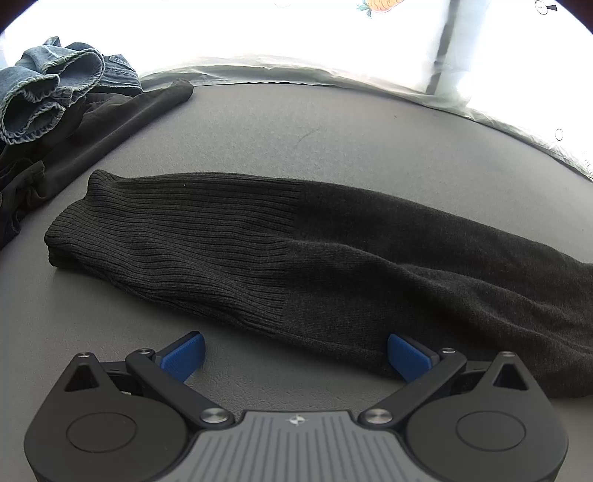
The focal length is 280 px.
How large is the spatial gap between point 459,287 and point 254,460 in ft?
0.453

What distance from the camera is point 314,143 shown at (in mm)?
251

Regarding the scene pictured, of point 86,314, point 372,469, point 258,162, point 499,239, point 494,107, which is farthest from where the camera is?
point 494,107

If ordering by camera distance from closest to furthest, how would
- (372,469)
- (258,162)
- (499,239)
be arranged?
(372,469)
(499,239)
(258,162)

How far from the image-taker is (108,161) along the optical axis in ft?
0.790

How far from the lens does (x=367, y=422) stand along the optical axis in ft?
0.191

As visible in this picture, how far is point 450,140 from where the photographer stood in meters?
0.284

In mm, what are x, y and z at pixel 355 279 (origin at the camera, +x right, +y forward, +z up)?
(32, 148, -4)

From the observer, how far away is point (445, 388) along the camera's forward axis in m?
0.074

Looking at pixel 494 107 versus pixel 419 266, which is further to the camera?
pixel 494 107

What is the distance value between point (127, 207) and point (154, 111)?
0.621 feet

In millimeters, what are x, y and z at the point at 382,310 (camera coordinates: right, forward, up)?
(46, 141, -21)

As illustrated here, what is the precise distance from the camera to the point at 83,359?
0.247 ft

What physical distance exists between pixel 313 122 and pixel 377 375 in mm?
261

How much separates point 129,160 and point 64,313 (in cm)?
17.2

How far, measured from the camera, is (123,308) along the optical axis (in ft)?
0.507

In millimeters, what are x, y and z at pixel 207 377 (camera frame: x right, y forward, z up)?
(-48, 137, -58)

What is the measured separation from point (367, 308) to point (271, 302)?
0.052 m

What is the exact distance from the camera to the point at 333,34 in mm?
290

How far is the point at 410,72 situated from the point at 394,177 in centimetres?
24.5

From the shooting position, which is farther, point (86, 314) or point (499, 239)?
point (499, 239)

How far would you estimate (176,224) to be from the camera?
0.175 metres

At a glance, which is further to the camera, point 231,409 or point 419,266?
point 419,266
